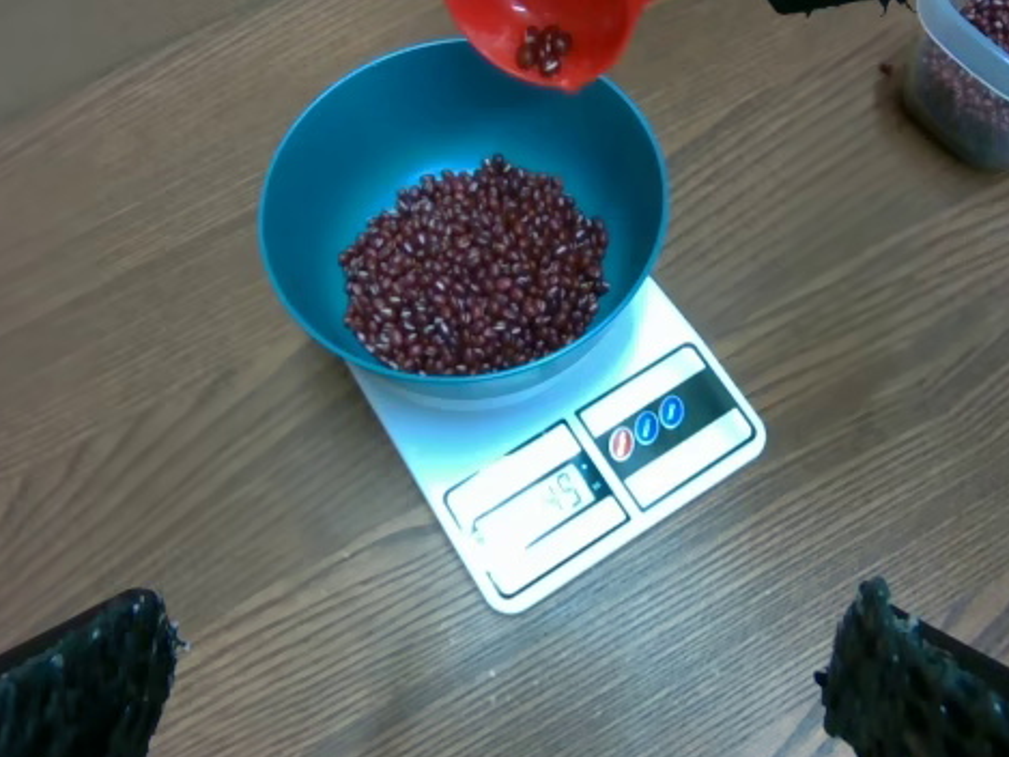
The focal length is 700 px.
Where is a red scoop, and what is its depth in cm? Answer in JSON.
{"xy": [547, 29], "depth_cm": 22.6}
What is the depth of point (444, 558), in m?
0.330
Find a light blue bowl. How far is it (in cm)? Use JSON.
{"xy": [313, 194], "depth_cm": 31.6}
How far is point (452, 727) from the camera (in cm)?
30.2
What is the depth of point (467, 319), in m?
0.311
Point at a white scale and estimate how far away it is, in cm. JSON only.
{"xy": [683, 435], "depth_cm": 32.8}
